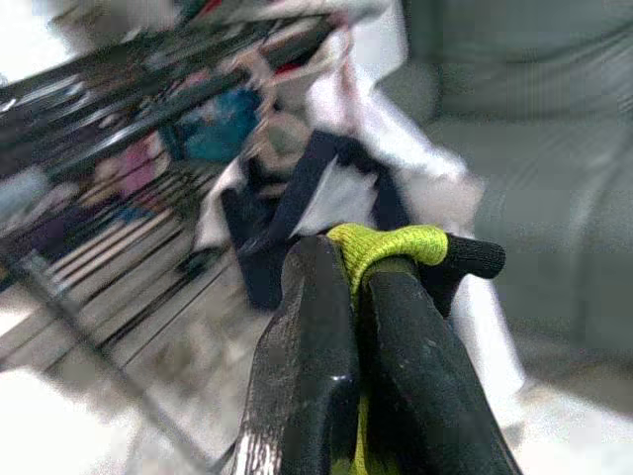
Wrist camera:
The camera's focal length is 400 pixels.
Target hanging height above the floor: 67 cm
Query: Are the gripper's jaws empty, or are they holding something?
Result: Holding something
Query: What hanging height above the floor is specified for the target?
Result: The specified hanging height is 67 cm above the floor.
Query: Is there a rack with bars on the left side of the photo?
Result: Yes, there is.
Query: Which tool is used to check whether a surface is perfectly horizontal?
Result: A spirit level
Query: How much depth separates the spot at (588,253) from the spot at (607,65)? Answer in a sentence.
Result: From the viewpoint, the spot at (607,65) is farther than the spot at (588,253) by approximately 27.9 cm.
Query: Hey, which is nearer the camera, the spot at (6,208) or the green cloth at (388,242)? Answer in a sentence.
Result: Comparing how far the spot at (6,208) and the green cloth at (388,242) are from the camera, the nearer is the green cloth at (388,242).
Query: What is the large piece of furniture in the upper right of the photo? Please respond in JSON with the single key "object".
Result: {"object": "sofa"}
